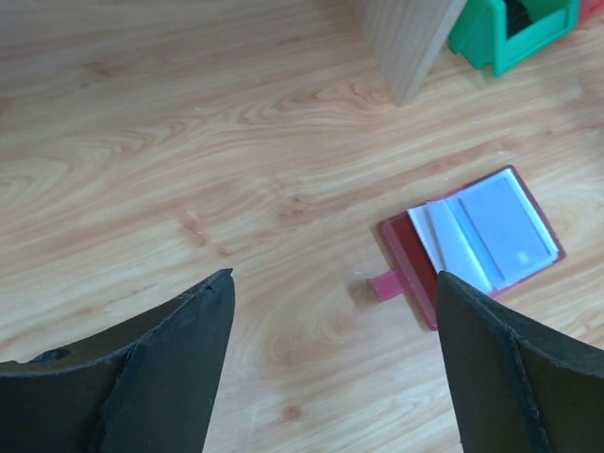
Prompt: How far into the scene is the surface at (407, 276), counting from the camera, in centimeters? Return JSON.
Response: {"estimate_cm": 34.3}

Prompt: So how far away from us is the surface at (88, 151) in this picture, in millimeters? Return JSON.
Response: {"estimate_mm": 371}

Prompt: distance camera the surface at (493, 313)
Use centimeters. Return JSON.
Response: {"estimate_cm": 9.8}

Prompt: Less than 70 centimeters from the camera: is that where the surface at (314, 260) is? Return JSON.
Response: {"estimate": true}

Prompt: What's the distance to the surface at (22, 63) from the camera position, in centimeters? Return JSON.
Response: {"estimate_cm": 39.1}

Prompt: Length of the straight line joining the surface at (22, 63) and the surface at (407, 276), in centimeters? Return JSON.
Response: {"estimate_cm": 39.5}

